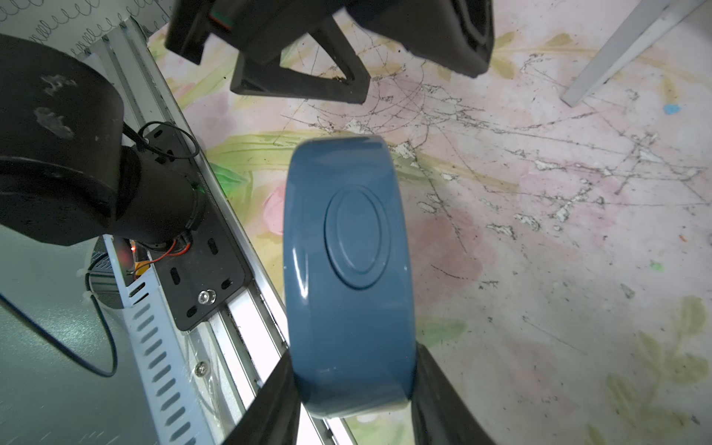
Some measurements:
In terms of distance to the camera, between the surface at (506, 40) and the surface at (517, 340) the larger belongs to the surface at (506, 40).
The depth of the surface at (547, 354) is 6.4 inches.
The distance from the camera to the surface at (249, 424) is 2.4 inches.
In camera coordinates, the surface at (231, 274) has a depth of 8.1 inches.
